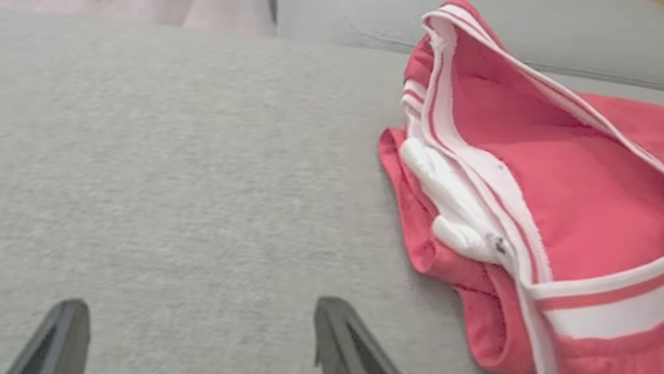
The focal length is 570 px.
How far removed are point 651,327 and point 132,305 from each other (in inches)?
6.12

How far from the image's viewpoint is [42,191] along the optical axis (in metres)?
0.209

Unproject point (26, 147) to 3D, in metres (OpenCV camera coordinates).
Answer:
(-0.131, -0.019, 0.232)

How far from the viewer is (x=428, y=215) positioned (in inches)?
9.21

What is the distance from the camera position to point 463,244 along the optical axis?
8.07 inches

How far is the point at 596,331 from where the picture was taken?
6.95 inches

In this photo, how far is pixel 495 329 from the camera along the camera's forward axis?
7.67 inches

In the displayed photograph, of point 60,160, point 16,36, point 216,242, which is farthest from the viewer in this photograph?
point 16,36

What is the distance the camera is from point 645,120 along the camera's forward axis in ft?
0.960

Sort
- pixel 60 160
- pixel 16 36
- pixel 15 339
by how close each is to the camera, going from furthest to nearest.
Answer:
pixel 16 36 > pixel 60 160 > pixel 15 339

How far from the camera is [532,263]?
0.198 metres

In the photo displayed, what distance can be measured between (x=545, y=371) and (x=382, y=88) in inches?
8.75

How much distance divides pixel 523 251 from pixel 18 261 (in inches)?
6.55

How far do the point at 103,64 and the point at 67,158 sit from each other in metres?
0.115

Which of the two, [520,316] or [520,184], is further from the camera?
[520,184]

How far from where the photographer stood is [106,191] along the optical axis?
0.714 feet

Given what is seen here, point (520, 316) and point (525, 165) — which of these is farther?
point (525, 165)

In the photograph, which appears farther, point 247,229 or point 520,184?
point 520,184

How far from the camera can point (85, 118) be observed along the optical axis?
262mm

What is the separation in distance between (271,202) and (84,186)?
0.248 ft

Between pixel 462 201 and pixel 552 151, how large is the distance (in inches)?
2.37

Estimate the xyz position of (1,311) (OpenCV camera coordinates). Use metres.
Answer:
(-0.102, 0.038, 0.159)

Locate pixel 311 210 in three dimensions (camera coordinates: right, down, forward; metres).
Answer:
(-0.008, 0.010, 0.235)
